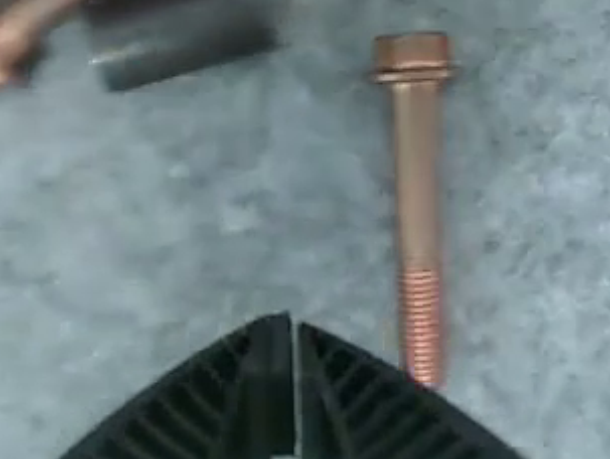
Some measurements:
Question: What's the straight distance from the surface at (385, 433) over to the copper bolt near (413, 208)? Roughly is fine. Say it as you would aloud.
Answer: Three inches.

Question: What's the distance from my viewpoint to the loose sleeve near (178, 29)? Roughly is fine. Say it as you would aloud.
Answer: Seven inches.

Question: How far does the camera sit from the copper bolt near (413, 208)? Roughly is fine. Say it as you would aloud.
Answer: Seven inches.

Question: camera to the surface at (256, 168) longer than camera to the surface at (385, 433)? Write 1 for yes and 0 for no.
Answer: 1

Question: Compute the norm of the vector from the surface at (602, 343) to the surface at (472, 41). Roughly is fine. Say it as you would aloud.
Answer: Three inches.

Question: what depth is the surface at (300, 180) at
Roughly is fine. Say it as you would aloud.
Answer: Eight inches.

Question: distance camera the surface at (35, 61)
Roughly is fine. Say it as you would aloud.
Answer: Seven inches.

